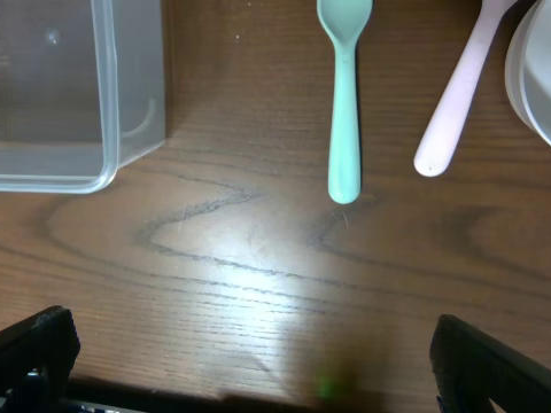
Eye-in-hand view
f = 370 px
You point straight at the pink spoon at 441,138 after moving 4.8 inches right and 0.5 inches up.
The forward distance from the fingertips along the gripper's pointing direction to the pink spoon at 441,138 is 6.4 inches.
